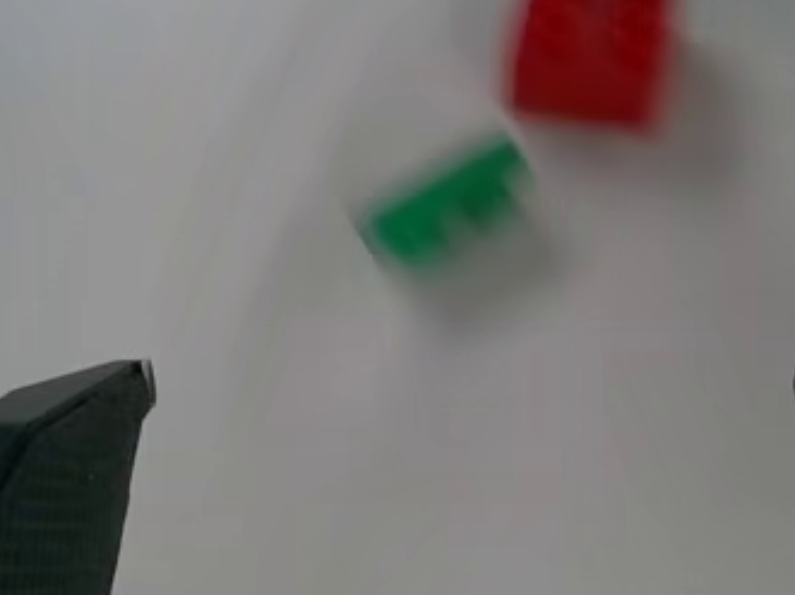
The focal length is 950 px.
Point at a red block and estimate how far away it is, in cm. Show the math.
Position in the image: (589, 58)
Edges: (520, 26), (670, 44)
Size in the image = √((670 − 520)² + (44 − 26)²) = 151 px
Real size ≈ 3.1 cm
Depth = focal length × real size / size in the image = 950 × 3.1 / 151 = 19.5 cm
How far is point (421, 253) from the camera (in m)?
0.193
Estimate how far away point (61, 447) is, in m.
0.078
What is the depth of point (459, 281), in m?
0.198
